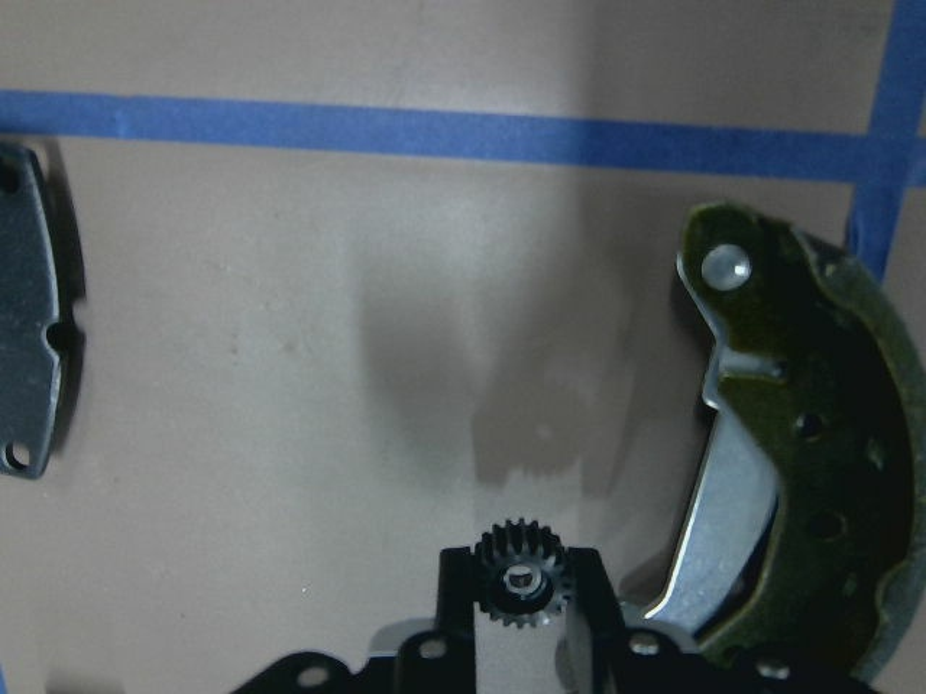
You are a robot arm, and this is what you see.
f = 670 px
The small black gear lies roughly 0.7 inches from the fingertips.
